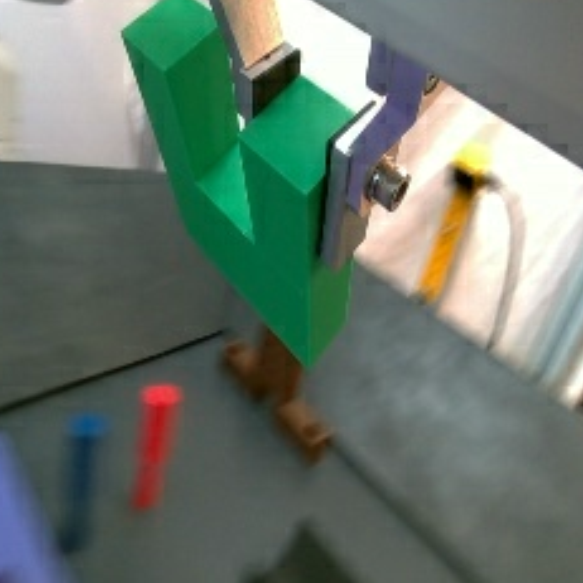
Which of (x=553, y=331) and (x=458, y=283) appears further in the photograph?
(x=458, y=283)

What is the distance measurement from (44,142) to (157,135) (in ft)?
2.940

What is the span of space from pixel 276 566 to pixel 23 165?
434 mm

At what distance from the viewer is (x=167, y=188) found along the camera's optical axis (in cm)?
59.8

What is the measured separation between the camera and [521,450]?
0.486 metres

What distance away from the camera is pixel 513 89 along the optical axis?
0.065m

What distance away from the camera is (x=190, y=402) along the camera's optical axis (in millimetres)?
509

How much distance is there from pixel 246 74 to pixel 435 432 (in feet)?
1.570

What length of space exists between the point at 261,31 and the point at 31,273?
0.428 metres

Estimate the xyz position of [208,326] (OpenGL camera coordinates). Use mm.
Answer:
(-133, -42, -627)

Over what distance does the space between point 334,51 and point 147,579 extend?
676 millimetres

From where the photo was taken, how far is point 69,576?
313 millimetres

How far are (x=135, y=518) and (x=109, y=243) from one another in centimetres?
27.2

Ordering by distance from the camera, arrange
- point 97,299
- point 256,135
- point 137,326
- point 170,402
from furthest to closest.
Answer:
point 137,326, point 97,299, point 170,402, point 256,135

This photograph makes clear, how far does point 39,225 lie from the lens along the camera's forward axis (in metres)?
0.450

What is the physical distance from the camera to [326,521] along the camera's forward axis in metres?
0.446

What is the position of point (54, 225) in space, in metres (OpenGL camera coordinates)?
(-0.286, 0.060, -0.463)

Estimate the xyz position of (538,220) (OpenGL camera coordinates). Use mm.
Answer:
(347, 75, -562)

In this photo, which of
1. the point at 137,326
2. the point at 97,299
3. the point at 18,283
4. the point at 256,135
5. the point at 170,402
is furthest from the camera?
the point at 137,326

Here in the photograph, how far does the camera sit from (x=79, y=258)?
481mm

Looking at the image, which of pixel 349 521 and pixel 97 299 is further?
pixel 97 299

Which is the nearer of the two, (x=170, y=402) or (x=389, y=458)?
(x=170, y=402)

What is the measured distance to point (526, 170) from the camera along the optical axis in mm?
564
